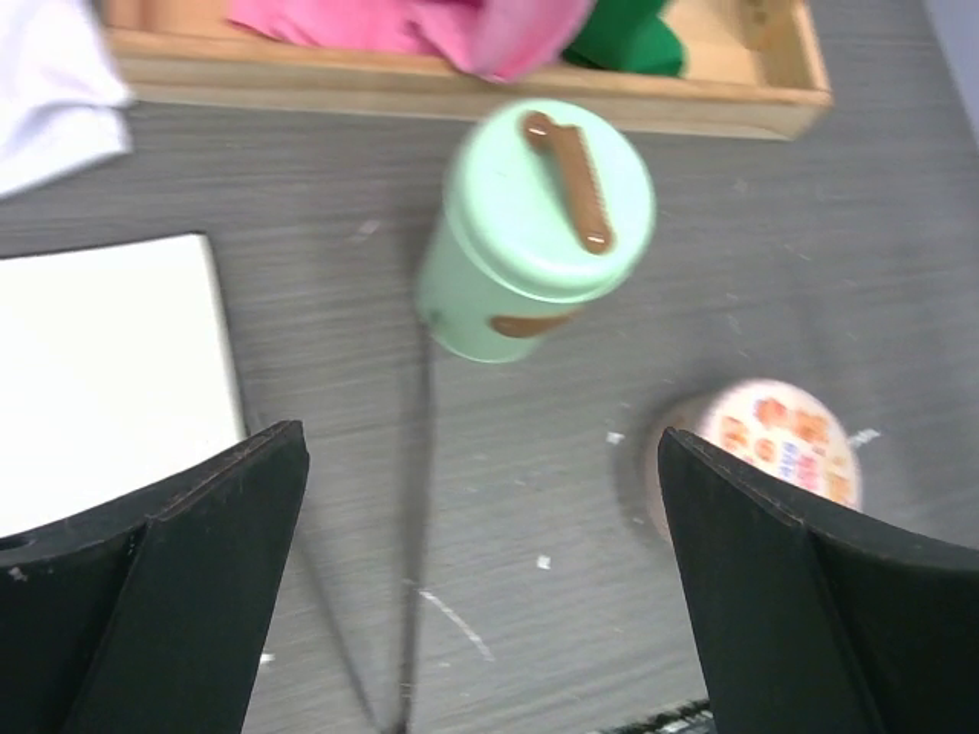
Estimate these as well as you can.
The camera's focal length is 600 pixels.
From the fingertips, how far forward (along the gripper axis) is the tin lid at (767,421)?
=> roughly 151 mm
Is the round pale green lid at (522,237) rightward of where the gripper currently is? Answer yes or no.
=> yes
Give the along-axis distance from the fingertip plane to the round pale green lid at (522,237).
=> roughly 152 mm
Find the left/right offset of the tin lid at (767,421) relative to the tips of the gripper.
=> right 191 mm
